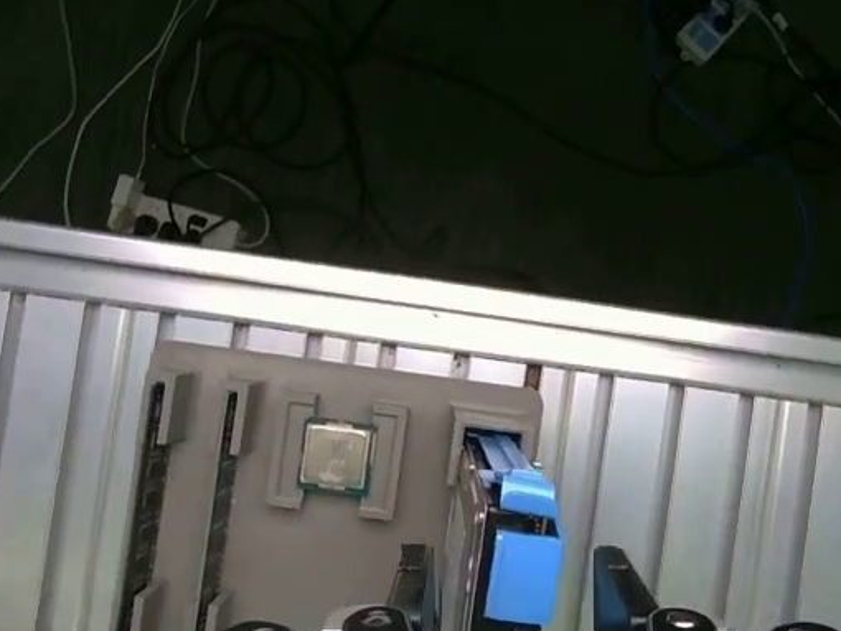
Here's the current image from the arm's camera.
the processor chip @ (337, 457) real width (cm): 4
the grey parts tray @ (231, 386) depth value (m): 0.32
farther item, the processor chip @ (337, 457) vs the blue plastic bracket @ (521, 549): processor chip
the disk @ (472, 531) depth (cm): 21
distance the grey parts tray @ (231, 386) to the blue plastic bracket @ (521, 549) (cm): 19
